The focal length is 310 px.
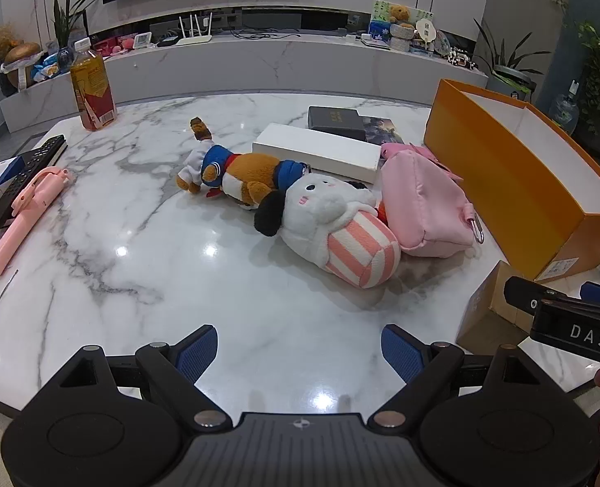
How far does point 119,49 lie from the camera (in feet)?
4.50

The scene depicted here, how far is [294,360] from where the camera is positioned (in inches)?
8.15

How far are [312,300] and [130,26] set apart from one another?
2.12m

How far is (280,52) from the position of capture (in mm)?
1307

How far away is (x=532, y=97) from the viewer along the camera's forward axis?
1297 millimetres

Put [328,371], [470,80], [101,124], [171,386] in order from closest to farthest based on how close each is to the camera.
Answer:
[171,386], [328,371], [101,124], [470,80]

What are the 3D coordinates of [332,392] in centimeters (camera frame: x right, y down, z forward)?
(2.3, 10.2, 19.2)

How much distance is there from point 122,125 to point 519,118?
69.4 cm

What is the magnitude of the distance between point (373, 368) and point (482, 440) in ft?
0.56

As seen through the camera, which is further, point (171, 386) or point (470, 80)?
point (470, 80)

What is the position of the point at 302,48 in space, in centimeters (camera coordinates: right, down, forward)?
(1.0, -97.0, 129.8)

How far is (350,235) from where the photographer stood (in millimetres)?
216

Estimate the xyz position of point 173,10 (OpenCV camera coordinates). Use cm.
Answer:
(-75.6, -141.5, 132.3)

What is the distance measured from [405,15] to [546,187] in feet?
5.54

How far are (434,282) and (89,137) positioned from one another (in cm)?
56.2

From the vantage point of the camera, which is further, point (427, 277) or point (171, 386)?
point (427, 277)

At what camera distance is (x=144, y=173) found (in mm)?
344

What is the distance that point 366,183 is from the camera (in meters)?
0.35

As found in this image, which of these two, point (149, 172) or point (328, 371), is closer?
point (328, 371)

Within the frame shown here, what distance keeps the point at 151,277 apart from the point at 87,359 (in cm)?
18.0

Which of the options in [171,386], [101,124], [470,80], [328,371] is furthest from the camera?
[470,80]

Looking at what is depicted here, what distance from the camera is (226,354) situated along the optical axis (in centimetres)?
20.5

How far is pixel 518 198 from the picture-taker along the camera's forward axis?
25.8 cm
